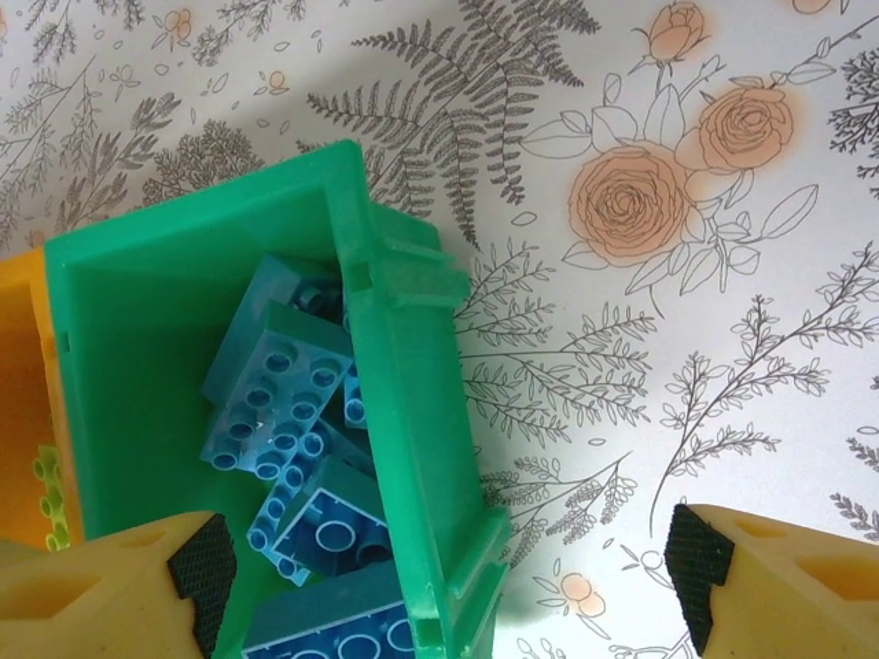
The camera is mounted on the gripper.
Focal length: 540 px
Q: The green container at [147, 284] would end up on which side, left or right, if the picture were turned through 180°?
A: right
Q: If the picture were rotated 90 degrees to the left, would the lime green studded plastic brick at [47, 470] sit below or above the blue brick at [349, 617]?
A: below
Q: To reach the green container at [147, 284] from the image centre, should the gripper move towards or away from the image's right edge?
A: away from
